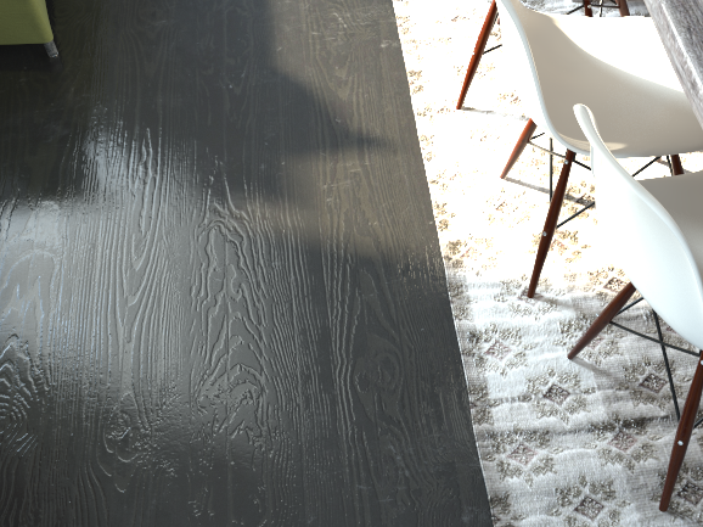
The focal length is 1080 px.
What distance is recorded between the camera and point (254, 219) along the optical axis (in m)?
2.64

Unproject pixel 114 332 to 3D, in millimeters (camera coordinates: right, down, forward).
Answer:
(-527, 155, 2437)

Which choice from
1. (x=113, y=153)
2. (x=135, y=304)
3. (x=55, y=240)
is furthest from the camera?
(x=113, y=153)

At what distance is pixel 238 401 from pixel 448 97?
3.47 ft

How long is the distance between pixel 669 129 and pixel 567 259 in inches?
17.7

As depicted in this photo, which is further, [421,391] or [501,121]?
[501,121]

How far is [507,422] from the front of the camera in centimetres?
218

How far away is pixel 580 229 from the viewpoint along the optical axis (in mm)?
2512

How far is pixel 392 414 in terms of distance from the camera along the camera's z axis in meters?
2.22

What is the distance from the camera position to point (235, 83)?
2999mm

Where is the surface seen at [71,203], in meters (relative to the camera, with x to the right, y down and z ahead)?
(-0.70, -0.15, 2.73)

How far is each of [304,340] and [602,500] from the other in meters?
0.73

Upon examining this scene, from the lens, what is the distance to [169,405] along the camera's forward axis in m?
2.29

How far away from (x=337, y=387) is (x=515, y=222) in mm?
613

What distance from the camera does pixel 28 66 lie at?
313 centimetres

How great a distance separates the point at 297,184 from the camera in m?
2.71

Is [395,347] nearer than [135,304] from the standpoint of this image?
Yes

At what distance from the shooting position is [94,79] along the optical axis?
306cm

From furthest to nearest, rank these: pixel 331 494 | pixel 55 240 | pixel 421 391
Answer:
pixel 55 240
pixel 421 391
pixel 331 494

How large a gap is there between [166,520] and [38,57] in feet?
5.27

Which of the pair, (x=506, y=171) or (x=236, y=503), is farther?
(x=506, y=171)

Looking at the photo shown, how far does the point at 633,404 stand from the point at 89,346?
1.18m

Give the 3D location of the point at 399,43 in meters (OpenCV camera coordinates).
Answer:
(0.14, -0.62, 3.06)
